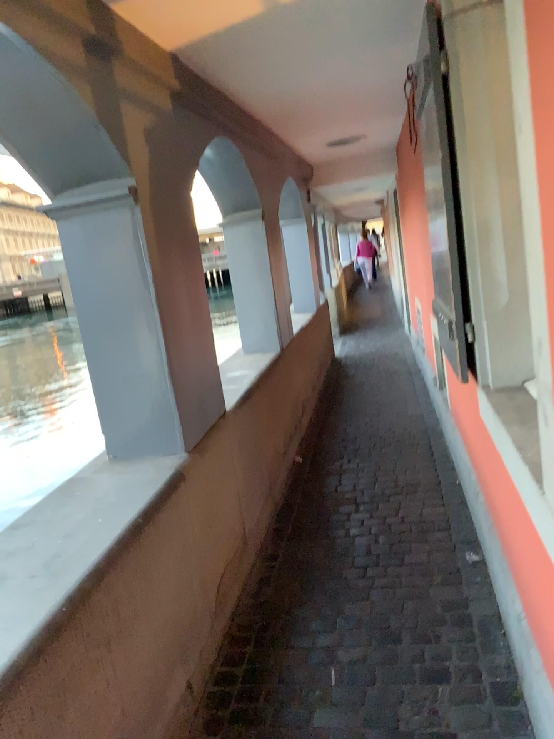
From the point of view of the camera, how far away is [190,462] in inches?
87.6

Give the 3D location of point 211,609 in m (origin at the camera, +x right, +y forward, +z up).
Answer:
(-0.23, 2.21, -0.89)

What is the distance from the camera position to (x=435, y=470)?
3.61 metres

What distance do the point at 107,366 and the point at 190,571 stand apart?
779 mm

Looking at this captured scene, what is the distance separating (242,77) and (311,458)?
2389 millimetres

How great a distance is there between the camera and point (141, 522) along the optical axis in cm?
175

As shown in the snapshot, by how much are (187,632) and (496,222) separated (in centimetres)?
163

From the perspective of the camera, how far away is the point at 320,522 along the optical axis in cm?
318

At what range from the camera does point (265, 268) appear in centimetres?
442

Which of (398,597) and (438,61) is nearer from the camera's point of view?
(438,61)

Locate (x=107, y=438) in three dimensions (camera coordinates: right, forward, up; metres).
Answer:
(-0.64, 2.32, -0.29)

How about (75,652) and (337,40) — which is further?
(337,40)

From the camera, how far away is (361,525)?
3061mm

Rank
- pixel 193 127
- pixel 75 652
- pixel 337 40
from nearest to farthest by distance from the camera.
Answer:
pixel 75 652 → pixel 337 40 → pixel 193 127

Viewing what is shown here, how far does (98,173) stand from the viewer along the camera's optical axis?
2.04 metres

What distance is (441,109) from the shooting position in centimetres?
204

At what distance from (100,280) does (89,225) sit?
191mm

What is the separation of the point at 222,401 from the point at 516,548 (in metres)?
1.49

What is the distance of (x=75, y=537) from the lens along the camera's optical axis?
5.47ft

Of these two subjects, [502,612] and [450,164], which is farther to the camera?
[450,164]

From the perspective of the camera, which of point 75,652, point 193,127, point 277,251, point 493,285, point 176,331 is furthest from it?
point 277,251

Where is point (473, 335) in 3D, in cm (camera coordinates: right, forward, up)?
(67, 208, 9)

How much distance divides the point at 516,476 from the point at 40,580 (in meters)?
1.23
